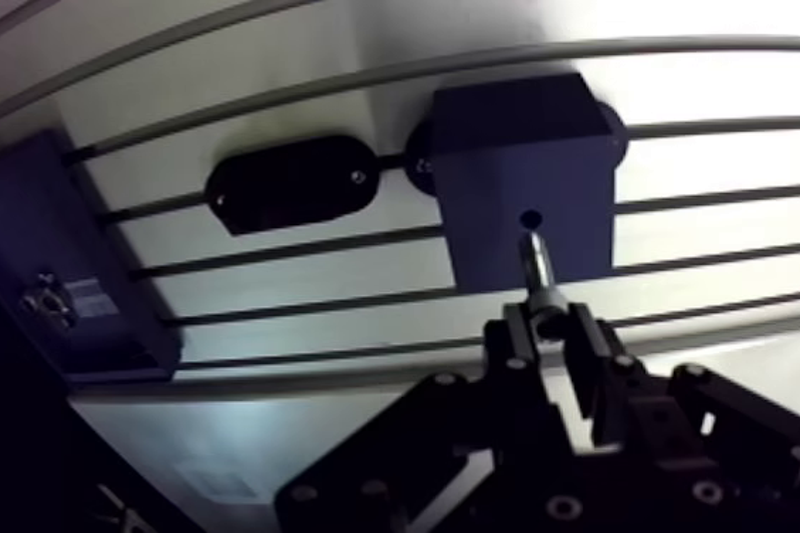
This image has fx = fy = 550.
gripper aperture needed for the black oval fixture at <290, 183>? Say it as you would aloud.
two inches
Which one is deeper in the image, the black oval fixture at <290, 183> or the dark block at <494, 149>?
the black oval fixture
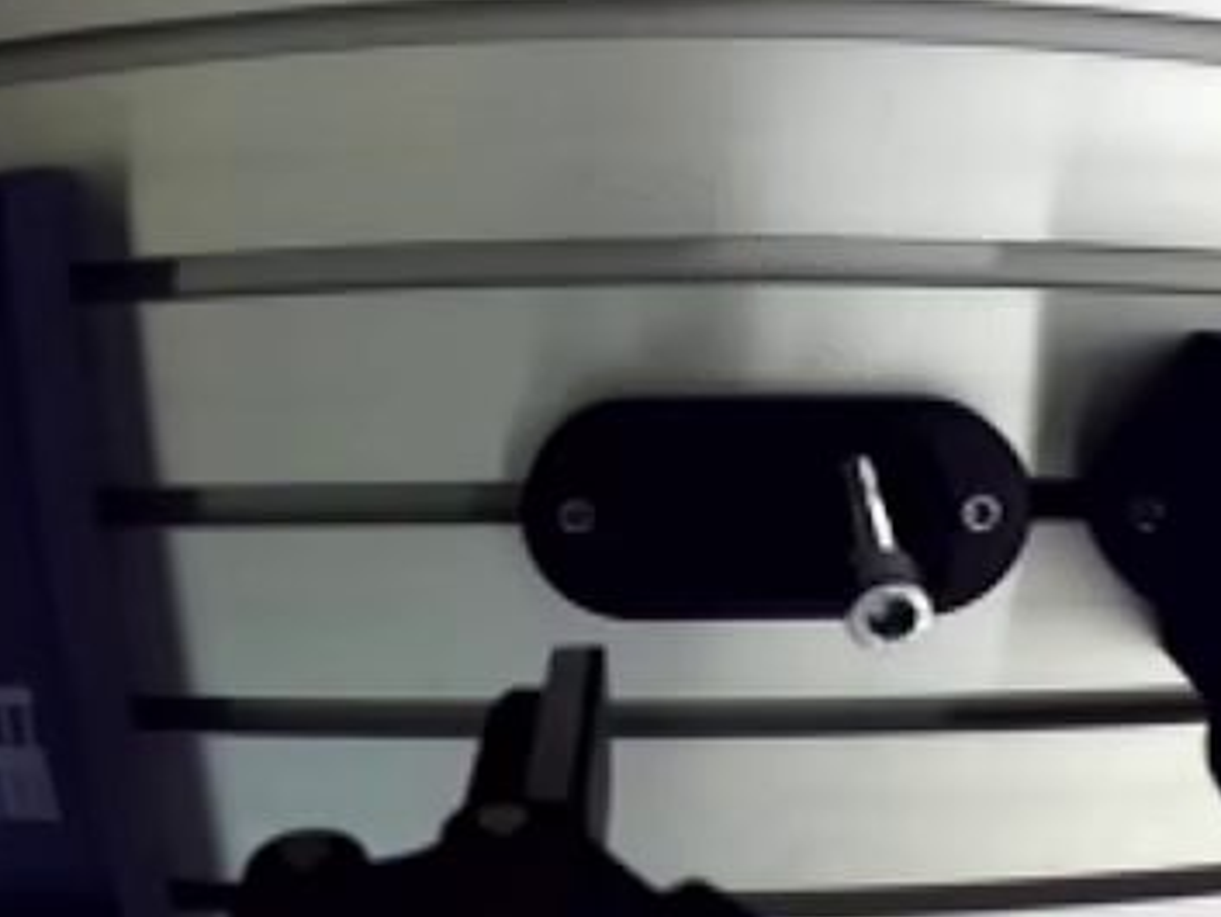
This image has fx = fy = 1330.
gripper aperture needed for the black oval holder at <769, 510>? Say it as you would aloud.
two inches
